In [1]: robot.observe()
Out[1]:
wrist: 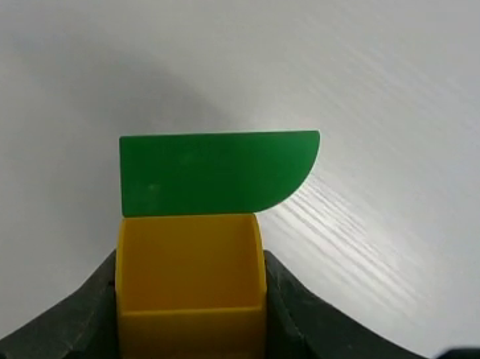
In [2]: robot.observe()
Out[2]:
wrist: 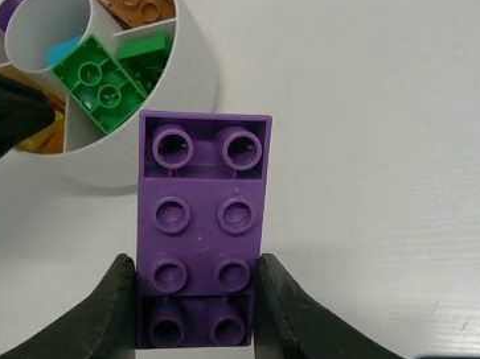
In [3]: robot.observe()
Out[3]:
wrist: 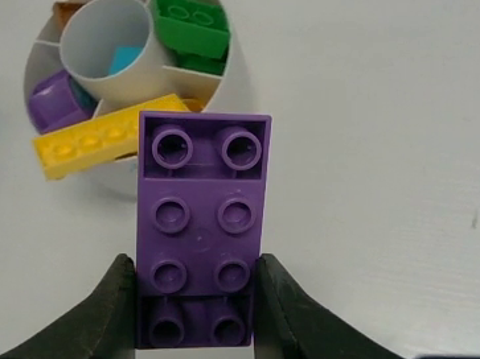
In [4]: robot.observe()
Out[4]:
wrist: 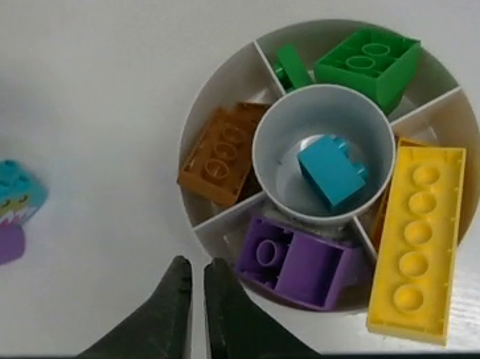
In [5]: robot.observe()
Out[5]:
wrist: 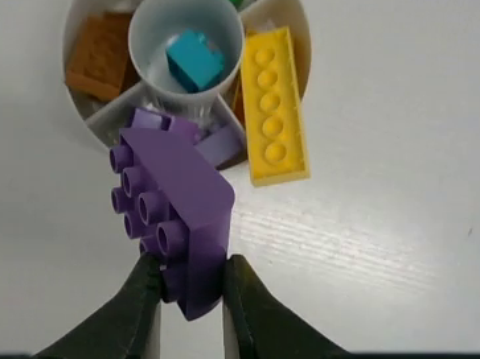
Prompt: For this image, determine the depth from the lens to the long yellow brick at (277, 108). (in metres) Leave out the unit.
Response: 0.296

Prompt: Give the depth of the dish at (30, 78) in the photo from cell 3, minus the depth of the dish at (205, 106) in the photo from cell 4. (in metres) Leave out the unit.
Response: 0.088

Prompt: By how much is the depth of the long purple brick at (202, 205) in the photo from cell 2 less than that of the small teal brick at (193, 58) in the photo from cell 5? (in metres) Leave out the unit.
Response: 0.174

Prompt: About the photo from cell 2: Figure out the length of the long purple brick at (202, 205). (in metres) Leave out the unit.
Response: 0.063

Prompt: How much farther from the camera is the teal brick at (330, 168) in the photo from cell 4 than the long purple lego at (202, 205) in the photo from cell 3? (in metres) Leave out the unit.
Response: 0.122

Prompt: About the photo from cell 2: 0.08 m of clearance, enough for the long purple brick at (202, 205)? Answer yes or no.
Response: yes

